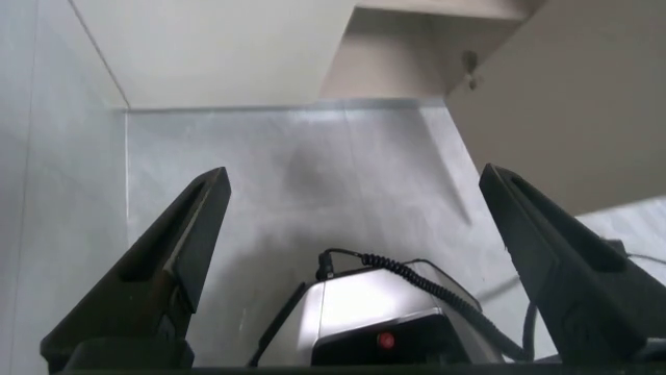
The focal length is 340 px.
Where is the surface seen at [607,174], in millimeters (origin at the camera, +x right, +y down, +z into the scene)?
(508, -34, 605)

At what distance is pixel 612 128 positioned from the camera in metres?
0.58

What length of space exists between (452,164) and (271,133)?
55.2 centimetres

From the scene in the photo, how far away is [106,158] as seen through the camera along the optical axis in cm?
64.0

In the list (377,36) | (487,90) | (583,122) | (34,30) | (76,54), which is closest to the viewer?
(34,30)

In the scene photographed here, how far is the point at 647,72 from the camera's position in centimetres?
51.9

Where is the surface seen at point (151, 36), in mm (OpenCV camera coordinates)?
(-278, -243, 521)

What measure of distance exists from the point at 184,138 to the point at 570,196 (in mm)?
868

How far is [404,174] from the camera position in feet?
3.20

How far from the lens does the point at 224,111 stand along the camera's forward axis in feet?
2.85

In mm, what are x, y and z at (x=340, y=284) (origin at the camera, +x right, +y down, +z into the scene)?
(18, 156, 575)

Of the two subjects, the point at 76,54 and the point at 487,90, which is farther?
the point at 487,90

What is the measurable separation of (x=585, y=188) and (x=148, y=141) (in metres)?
0.94

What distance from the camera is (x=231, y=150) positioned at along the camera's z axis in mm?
849

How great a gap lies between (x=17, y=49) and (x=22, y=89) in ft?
0.14

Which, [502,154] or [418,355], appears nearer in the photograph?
[418,355]

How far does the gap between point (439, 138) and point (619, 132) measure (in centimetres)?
50.4

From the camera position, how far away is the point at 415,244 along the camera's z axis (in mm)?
921

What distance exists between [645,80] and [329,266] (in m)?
0.60

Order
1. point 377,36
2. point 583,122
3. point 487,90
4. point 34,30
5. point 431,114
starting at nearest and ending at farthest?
1. point 34,30
2. point 583,122
3. point 487,90
4. point 377,36
5. point 431,114

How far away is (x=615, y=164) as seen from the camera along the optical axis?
23.21 inches

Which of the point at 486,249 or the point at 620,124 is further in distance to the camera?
the point at 486,249

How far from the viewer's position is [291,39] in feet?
1.92
